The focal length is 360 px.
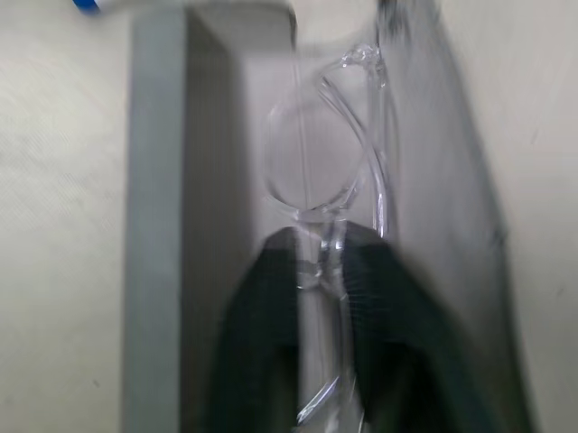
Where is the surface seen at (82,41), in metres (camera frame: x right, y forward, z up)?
(-0.080, 0.137, 0.068)

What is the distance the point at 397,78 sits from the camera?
0.403ft

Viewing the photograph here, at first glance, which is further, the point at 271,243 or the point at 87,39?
the point at 87,39

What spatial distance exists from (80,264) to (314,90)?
0.099 meters

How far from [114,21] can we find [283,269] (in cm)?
12.8

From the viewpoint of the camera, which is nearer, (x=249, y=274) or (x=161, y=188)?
(x=249, y=274)

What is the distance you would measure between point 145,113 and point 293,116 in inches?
1.92

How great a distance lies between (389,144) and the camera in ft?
0.388

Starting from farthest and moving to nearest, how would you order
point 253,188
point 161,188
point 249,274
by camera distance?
point 253,188
point 161,188
point 249,274

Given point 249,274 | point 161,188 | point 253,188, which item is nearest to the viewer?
point 249,274

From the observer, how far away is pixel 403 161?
0.378 ft

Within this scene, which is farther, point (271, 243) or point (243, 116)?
point (243, 116)

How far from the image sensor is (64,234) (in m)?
0.118

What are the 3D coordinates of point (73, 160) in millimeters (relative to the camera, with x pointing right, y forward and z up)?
(-76, 125, 20)

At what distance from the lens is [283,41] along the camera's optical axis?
0.455 feet

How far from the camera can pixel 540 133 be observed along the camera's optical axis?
0.412 feet

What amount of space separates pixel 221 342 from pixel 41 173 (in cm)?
10.5

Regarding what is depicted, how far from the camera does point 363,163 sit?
11.8 cm

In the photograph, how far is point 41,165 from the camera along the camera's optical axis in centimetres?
12.5

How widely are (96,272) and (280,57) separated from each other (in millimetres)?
101

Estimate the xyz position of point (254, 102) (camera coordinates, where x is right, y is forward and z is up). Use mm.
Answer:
(-12, 132, 42)

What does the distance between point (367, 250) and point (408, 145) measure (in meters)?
0.054

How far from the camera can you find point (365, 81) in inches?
4.92
